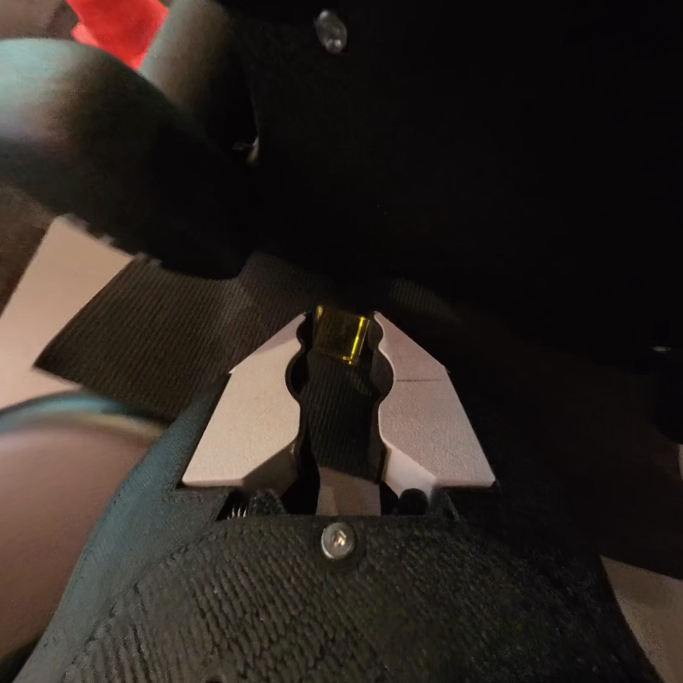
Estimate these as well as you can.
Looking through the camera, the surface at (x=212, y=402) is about 0.084 metres away.
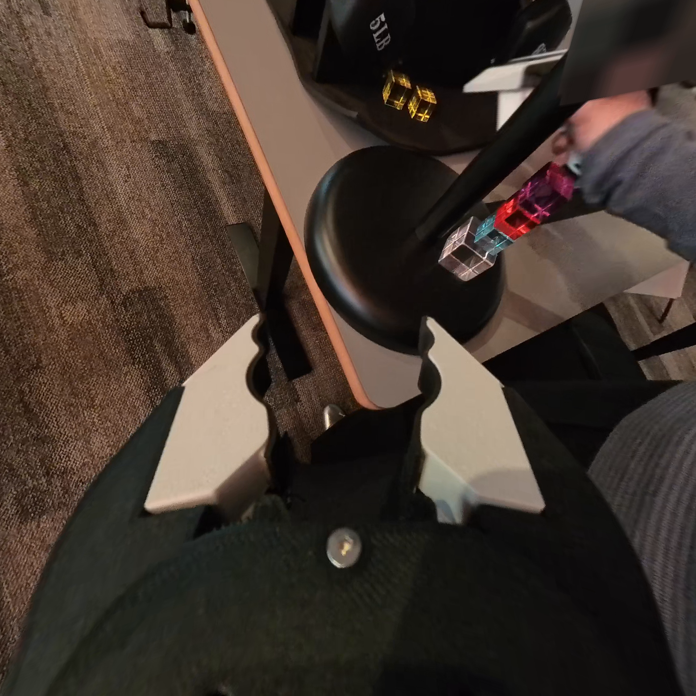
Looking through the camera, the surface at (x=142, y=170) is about 0.950 metres away.
